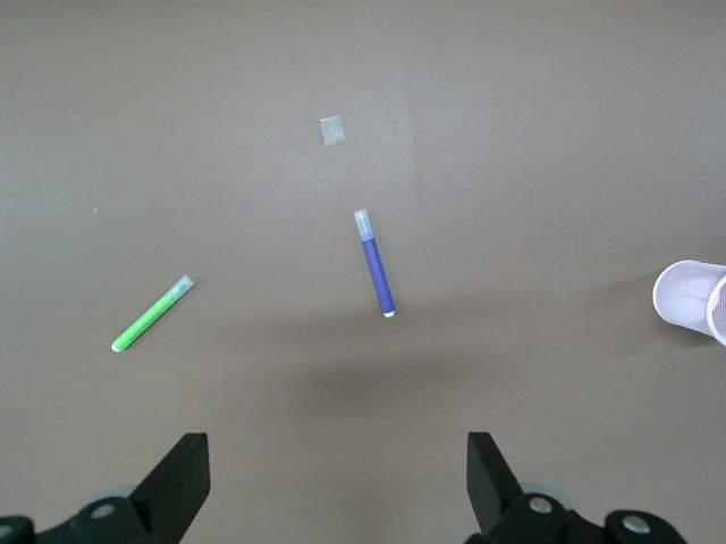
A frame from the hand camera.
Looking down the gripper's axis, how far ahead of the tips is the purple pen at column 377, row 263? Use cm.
Roughly 36.3 centimetres.
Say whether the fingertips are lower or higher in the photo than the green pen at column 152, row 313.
Lower.
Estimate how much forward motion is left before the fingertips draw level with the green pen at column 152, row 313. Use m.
Roughly 0.372 metres.
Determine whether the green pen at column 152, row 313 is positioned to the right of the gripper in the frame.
No.
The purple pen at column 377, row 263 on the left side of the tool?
No.
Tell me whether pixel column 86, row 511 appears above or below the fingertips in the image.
Below.
